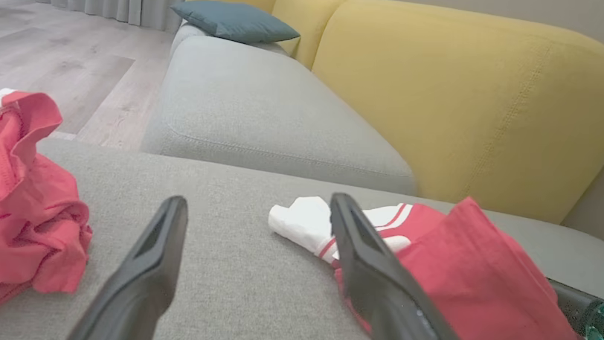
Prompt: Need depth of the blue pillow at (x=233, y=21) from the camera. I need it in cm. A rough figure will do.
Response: approx. 161 cm

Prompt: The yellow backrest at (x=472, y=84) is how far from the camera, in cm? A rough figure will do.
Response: approx. 76 cm

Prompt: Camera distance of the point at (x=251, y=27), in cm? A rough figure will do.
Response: approx. 164 cm

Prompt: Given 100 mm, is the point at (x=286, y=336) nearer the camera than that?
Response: no

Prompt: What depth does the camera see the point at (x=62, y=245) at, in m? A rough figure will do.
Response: approx. 0.20 m

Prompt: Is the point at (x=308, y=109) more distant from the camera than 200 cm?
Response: no

